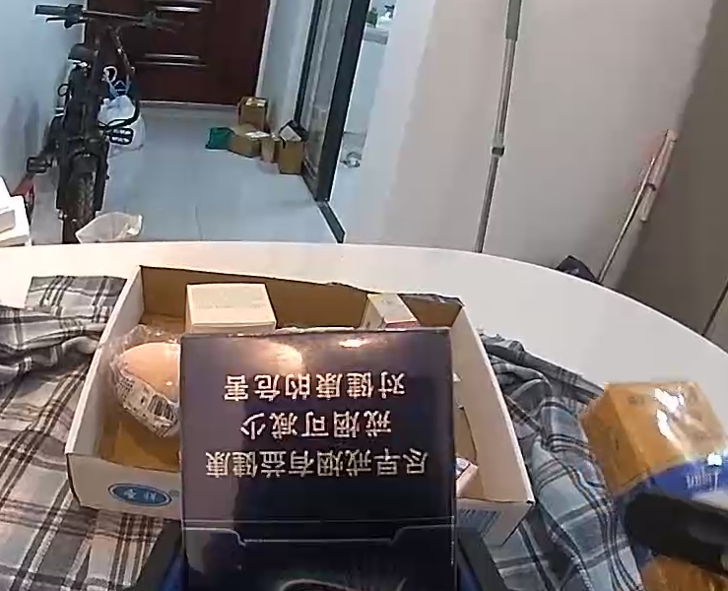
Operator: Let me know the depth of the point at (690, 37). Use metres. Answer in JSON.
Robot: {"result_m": 1.65}
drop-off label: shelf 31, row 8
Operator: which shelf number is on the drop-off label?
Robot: shelf 31
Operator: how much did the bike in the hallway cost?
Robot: i can't tell the price of the bike from a photo.
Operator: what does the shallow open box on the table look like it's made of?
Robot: cardboard
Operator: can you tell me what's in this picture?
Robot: a dark pack with upside-down chinese text is held up close over an open box of small items on a white table with plaid cloth, with a bike and some boxes near a door in the background.
